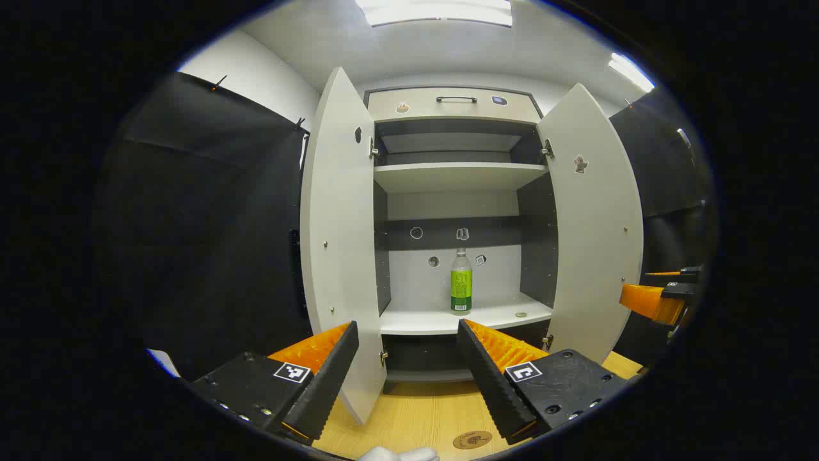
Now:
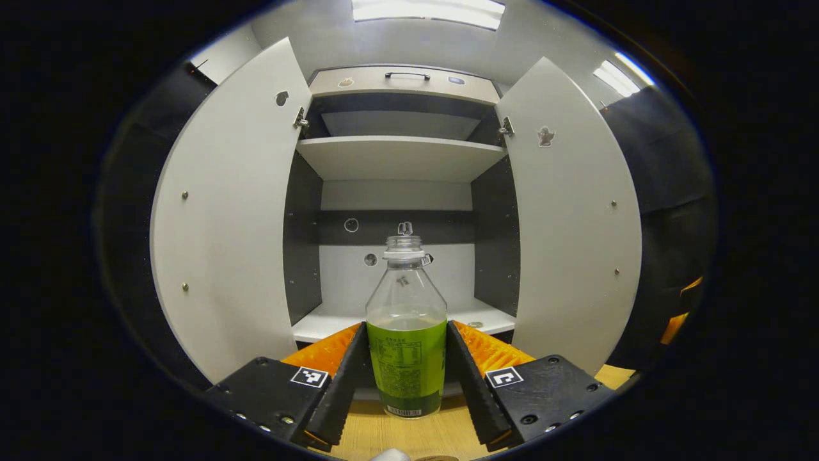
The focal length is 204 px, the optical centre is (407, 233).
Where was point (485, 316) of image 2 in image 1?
[529, 308]
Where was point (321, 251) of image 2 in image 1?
[390, 256]
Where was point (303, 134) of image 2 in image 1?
[375, 162]
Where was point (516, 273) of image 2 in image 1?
[554, 273]
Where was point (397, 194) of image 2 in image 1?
[454, 205]
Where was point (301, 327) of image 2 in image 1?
[383, 323]
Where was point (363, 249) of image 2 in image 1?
[427, 253]
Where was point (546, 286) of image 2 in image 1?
[575, 286]
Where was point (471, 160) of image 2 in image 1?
[518, 176]
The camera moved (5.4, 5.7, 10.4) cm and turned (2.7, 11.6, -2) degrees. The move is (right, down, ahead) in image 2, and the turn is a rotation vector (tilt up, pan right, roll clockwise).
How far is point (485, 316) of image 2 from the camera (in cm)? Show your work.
In image 1: (529, 308)
Lens distortion: too large to triangulate
Depth ≈ 42.9 cm
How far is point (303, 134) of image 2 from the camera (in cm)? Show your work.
In image 1: (375, 162)
Lens distortion: too large to triangulate
Depth ≈ 36.0 cm
